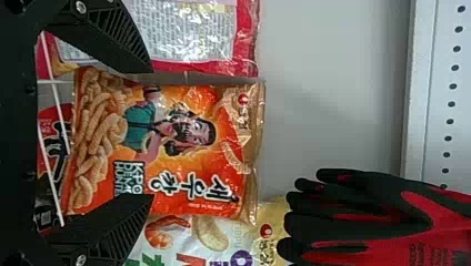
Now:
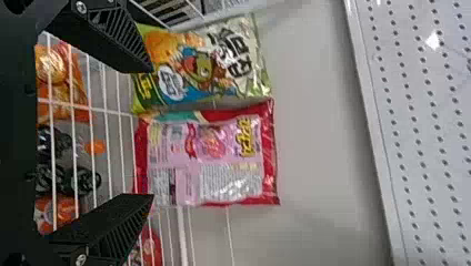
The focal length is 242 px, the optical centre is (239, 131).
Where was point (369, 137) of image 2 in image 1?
out of view
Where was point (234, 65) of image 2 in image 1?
out of view
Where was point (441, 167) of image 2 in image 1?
out of view
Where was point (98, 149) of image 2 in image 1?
out of view
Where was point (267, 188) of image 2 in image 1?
[240, 50]
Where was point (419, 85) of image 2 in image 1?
out of view
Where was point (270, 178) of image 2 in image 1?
[246, 35]
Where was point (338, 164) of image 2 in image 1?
[351, 16]
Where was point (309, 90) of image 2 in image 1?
out of view
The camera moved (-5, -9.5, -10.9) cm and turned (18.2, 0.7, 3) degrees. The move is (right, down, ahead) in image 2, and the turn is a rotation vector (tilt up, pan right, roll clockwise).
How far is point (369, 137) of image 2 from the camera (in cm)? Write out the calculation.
Match in image 1: out of view, so can't triangulate
Estimated depth ~ 35.8 cm
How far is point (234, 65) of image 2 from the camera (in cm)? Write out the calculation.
Match in image 1: out of view, so can't triangulate
Estimated depth ~ 38.4 cm
